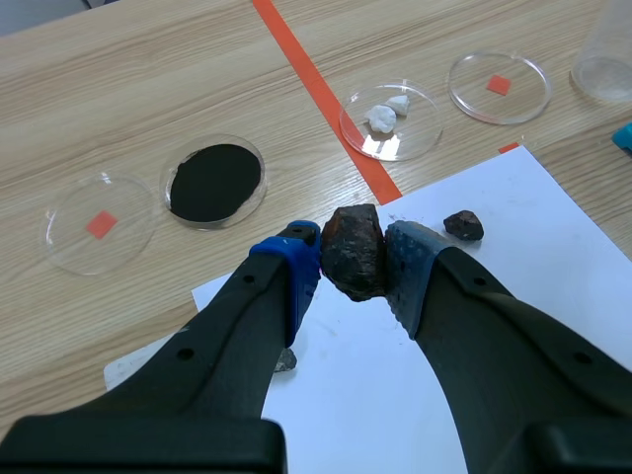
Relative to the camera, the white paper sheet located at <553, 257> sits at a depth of 11.2 in.
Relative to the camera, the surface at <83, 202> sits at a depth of 12.9 in.
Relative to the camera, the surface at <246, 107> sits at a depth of 14.5 in.
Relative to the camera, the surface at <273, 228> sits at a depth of 12.1 in.
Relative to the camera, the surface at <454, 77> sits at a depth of 14.7 in.
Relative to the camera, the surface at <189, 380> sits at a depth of 2.8 in.
